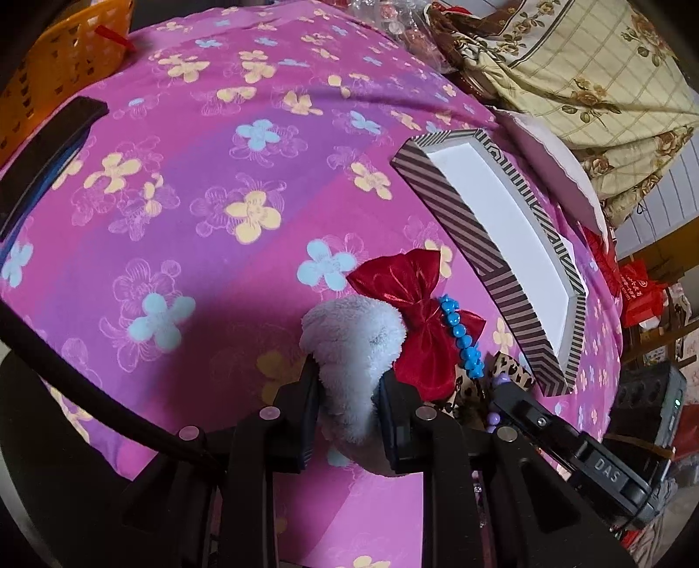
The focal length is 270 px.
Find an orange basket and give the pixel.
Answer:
[66, 57]

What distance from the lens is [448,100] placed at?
1.394ft

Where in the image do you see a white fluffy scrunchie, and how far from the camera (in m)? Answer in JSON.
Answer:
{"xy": [354, 337], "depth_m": 0.094}

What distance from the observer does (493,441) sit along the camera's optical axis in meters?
0.063

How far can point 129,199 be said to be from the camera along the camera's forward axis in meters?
0.129

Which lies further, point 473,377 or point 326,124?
point 326,124

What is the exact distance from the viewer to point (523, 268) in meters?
0.298

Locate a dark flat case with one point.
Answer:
(48, 153)

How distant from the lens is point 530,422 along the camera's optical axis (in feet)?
0.408

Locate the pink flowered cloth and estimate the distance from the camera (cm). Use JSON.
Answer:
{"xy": [210, 131], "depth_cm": 16.9}

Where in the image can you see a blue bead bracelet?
(461, 337)

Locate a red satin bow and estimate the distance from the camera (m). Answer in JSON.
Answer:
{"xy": [415, 315], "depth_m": 0.178}

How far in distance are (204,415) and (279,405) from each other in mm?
73

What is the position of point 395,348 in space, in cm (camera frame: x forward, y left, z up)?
(10.2, -1.8, -2.2)

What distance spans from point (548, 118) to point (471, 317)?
0.921 meters

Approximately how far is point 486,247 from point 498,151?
23.3 cm

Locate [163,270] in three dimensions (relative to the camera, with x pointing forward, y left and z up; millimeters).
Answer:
(130, 110, 14)

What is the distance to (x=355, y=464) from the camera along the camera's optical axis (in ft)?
0.469

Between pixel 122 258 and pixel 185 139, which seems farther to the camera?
pixel 185 139

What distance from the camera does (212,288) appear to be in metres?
0.141

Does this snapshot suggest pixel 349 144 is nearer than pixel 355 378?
No

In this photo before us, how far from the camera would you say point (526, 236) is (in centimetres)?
33.6

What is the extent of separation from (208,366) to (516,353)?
280mm
